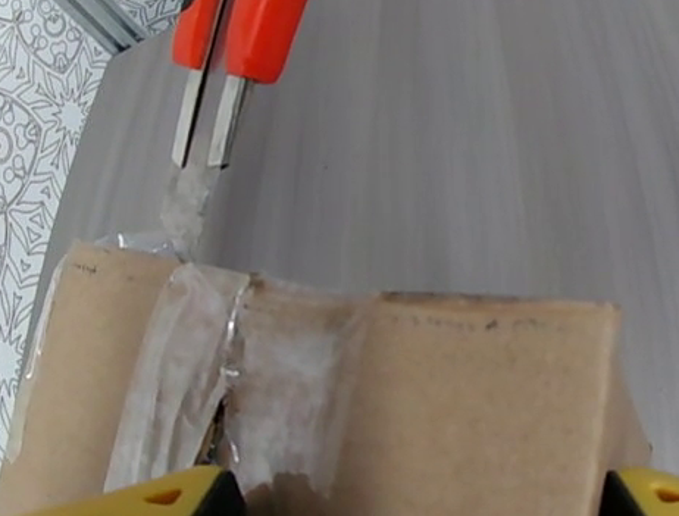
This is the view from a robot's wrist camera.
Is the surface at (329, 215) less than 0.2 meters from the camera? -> no
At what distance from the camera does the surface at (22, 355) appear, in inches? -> approx. 18.3 inches
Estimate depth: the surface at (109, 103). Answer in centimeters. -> approx. 52.6 centimeters
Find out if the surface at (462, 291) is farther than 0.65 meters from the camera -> no
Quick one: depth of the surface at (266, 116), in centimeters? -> approx. 39.4 centimeters
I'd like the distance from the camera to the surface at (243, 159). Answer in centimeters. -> approx. 38.8 centimeters
